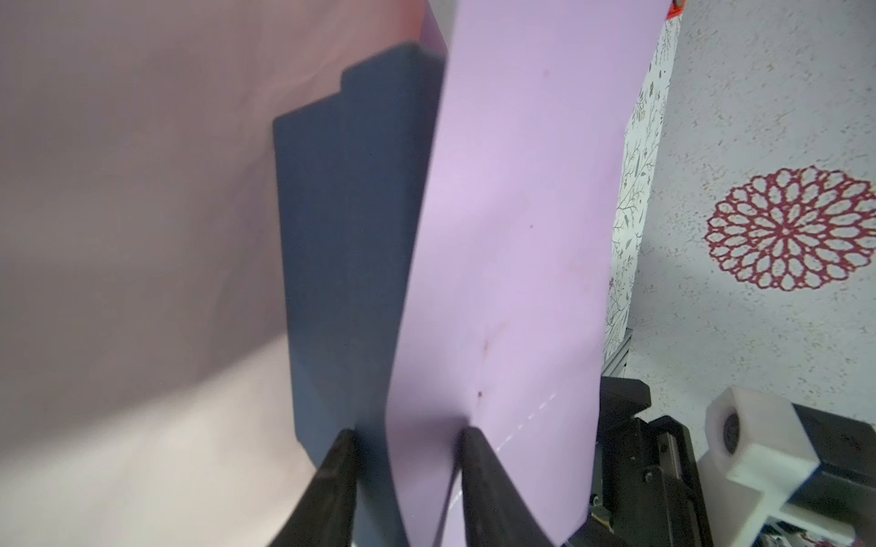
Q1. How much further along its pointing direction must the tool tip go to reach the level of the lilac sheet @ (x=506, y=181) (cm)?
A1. 0.9cm.

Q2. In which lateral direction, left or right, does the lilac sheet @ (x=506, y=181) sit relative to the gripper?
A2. Right.

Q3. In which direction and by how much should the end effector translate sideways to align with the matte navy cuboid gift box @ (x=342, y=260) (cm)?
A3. 1.8cm left.

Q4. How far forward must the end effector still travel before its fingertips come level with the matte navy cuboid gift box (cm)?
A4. 1.5cm.

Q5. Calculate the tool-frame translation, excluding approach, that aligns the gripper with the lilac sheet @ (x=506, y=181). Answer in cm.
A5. 2.2cm right, 7.4cm up.

